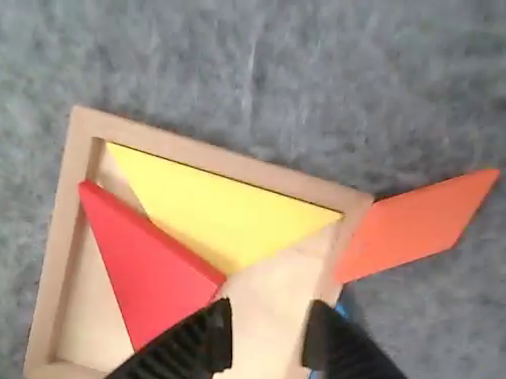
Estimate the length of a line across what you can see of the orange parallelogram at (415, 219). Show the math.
Physical span: about 2.5 cm
Edge pixels: (406, 193), (427, 255)
Span in the image = sqrt((427 - 406)^2 + (255 - 193)^2) = 65 px
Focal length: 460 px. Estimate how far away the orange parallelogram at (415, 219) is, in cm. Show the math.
Distance = focal length * physical span / span in the image = 460 * 2.5 / 65 = 17.7 cm
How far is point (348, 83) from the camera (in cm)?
17.4
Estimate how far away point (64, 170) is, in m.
0.183
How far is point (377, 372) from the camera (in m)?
0.097
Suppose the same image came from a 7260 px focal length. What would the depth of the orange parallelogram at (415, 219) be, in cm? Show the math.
Distance = focal length * physical span / span in the image = 7260 * 2.5 / 65 = 279.2 cm
